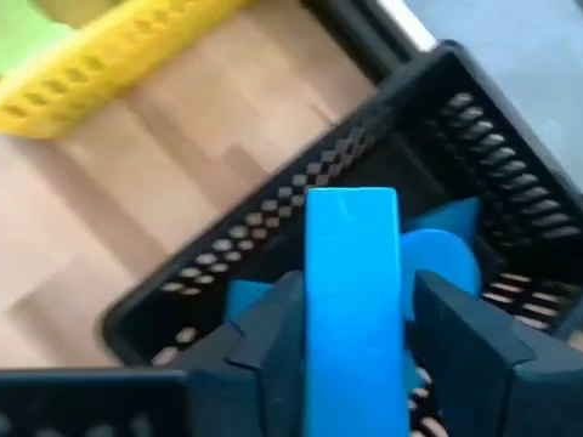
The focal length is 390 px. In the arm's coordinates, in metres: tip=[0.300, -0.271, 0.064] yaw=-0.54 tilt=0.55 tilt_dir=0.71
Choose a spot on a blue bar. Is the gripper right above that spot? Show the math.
Blue bar: at (352, 243)
Going straight down, the gripper lands at: (362, 287)
Error right in the image ≈ -0.006 m
Error up in the image ≈ 0.010 m
Image right, in the arm's axes = (cos(yaw), sin(yaw)) = (cos(-0.54), sin(-0.54)) = (0.858, -0.514)
Image up, in the arm's axes = (-sin(yaw), cos(yaw)) = (0.514, 0.858)
Move = error right × image right + error up × image up = -0.006 × (0.858, -0.514) + 0.010 × (0.514, 0.858) = (0.000, 0.012) m
Target = tip + move = (0.300, -0.271) + (0.000, 0.012) = (0.300, -0.259) m
Distance to move = √(0.000² + 0.012²) = 0.012 m
Lined up (within 0.02 m)? 0.012 < 0.02, so yes
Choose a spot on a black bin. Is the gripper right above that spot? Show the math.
Black bin: at (513, 158)
Going straight down, the gripper lands at: (362, 287)
Error right in the image ≈ 0.072 m
Error up in the image ≈ 0.050 m
Image right, in the arm's axes = (cos(yaw), sin(yaw)) = (cos(-0.54), sin(-0.54)) = (0.858, -0.514)
Image up, in the arm's axes = (-sin(yaw), cos(yaw)) = (0.514, 0.858)
Move = error right × image right + error up × image up = 0.072 × (0.858, -0.514) + 0.050 × (0.514, 0.858) = (0.087, 0.006) m
Target = tip + move = (0.300, -0.271) + (0.087, 0.006) = (0.387, -0.265) m
Distance to move = √(0.087² + 0.006²) = 0.087 m
Lined up (within 0.02 m)? 0.087 ≥ 0.02, so no
